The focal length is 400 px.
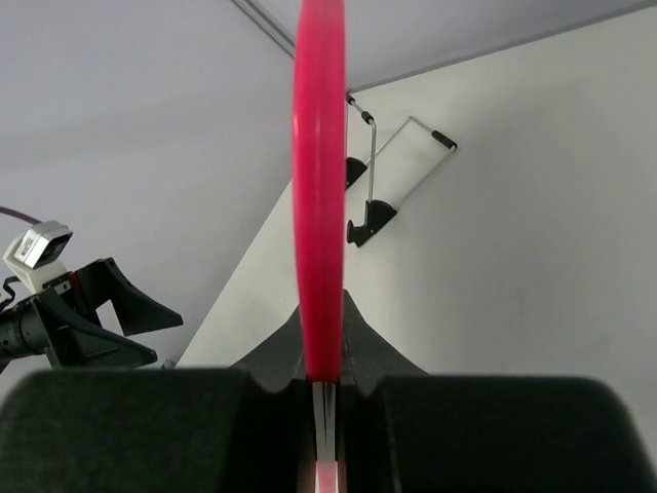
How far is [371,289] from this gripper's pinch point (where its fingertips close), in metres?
0.339

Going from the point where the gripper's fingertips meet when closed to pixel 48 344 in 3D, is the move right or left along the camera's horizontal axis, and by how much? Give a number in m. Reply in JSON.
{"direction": "left", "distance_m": 0.287}

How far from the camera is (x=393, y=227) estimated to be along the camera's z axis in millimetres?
512

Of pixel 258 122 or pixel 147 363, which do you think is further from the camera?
pixel 258 122

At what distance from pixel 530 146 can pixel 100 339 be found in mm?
469

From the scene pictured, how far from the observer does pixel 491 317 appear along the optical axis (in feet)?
1.126

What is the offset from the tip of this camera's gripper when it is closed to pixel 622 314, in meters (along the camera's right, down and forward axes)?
(0.201, 0.025, 0.120)

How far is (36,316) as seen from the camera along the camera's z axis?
404 mm

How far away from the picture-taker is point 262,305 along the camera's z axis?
0.672m

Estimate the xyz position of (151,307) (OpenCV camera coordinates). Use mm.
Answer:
(-216, 67, 483)

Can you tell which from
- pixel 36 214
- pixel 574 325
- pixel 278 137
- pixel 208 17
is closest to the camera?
pixel 574 325

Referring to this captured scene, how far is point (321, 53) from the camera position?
63 mm

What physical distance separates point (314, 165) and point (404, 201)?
47.2 cm

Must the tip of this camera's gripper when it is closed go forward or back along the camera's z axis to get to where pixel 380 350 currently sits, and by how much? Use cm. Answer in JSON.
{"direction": "back", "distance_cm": 6.1}

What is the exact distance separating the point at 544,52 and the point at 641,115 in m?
0.177

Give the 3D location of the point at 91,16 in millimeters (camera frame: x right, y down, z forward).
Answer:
(-414, -409, 690)

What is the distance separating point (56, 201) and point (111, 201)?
8.8 centimetres

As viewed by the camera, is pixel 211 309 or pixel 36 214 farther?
pixel 211 309

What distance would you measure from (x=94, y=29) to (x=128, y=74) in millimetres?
84

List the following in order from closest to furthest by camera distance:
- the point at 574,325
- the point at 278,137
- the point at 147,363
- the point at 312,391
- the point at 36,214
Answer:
the point at 312,391 < the point at 574,325 < the point at 147,363 < the point at 36,214 < the point at 278,137

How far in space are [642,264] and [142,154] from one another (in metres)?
0.787

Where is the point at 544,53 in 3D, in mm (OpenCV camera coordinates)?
(251, -231, 464)

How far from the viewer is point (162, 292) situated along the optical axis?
0.838 metres

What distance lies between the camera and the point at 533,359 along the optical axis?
0.299 m

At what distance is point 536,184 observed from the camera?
1.241ft

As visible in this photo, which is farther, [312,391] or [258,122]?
[258,122]

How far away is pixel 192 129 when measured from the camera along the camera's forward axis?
80.4 cm
